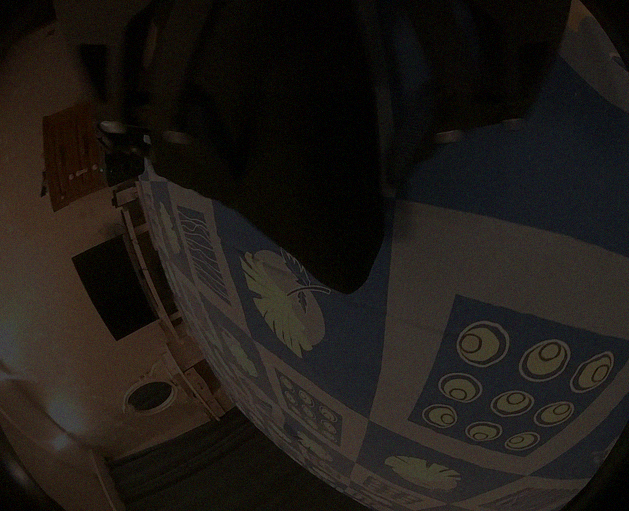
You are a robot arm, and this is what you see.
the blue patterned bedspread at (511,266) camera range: 82 mm
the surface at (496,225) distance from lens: 82 mm
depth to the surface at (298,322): 232 mm
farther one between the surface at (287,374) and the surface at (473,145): the surface at (287,374)
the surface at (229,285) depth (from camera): 332 mm
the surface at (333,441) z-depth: 336 mm
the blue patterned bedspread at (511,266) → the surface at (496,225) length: 21 mm
